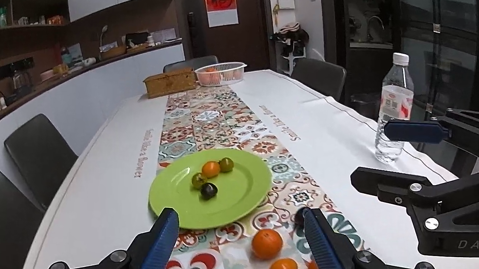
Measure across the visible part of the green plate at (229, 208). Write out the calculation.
Actual span ≈ 21.7 cm
Opposite edges: (148, 196), (272, 181)
Span in pixels = √((272 − 148)² + (196 − 181)²) = 125 px
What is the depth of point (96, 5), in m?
1.37
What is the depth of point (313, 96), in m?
0.79
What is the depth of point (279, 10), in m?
2.08
